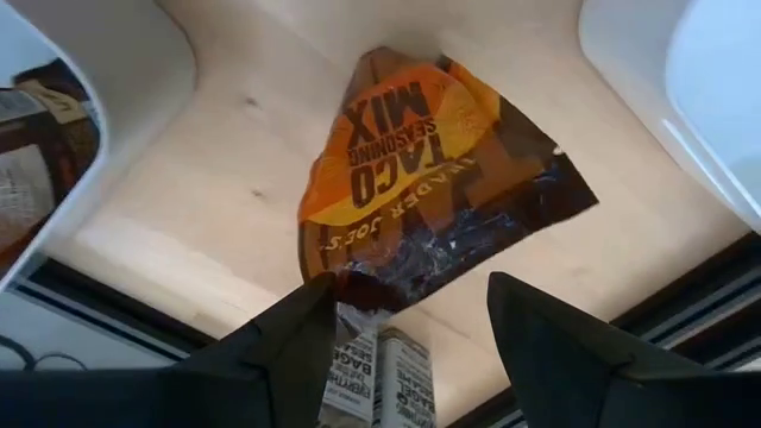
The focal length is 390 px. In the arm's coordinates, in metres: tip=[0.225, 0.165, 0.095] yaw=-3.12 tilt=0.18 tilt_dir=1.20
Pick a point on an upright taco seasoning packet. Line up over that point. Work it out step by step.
Upright taco seasoning packet: pixel (428, 189)
Going straight down, the gripper lands at: (418, 157)
Offset right in the image: about 0.002 m
Offset up in the image: about 0.026 m, after correcting for the viewing angle (in raw pixels, the point is below the landing spot)
Image right, in the arm's axes = (cos(yaw), sin(yaw)) = (cos(-3.12), sin(-3.12)) = (-1.000, -0.022)
Image up, in the arm's axes = (-sin(yaw), cos(yaw)) = (0.022, -1.000)
Move = offset right * image right + offset up * image up = 0.002 * (-1.000, -0.022) + 0.026 * (0.022, -1.000) = (-0.001, -0.026) m
New position = tip + move = (0.225, 0.165) + (-0.001, -0.026) = (0.224, 0.139) m
Length of the move = sqrt((-0.001)^2 + (-0.026)^2) = 0.026 m
Lined up before the move (within 0.02 m)? 0.026 >= 0.02, so no
